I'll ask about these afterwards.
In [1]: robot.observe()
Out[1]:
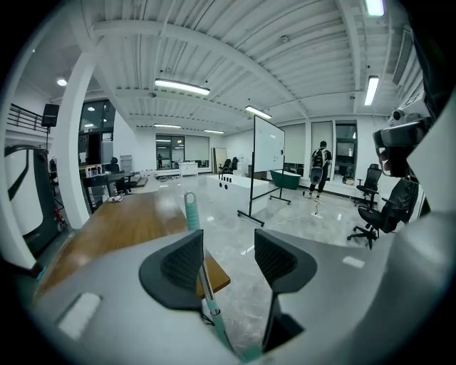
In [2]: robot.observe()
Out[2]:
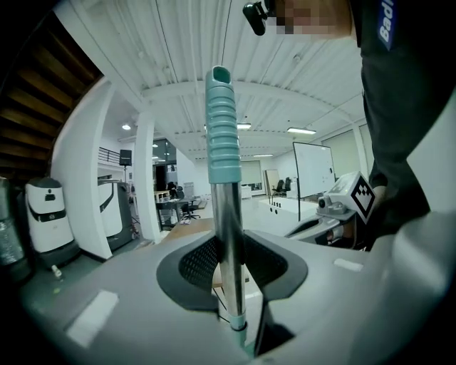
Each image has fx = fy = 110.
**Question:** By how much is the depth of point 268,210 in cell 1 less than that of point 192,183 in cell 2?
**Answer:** 11.6 ft.

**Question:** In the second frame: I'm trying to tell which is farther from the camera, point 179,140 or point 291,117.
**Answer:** Point 179,140.

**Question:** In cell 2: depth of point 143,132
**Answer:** 4.9 ft.

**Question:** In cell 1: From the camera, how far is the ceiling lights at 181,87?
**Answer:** 5.4 ft.

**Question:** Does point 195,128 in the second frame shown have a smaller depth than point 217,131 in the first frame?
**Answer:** Yes.

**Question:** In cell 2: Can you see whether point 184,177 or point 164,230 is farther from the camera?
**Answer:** Point 184,177.

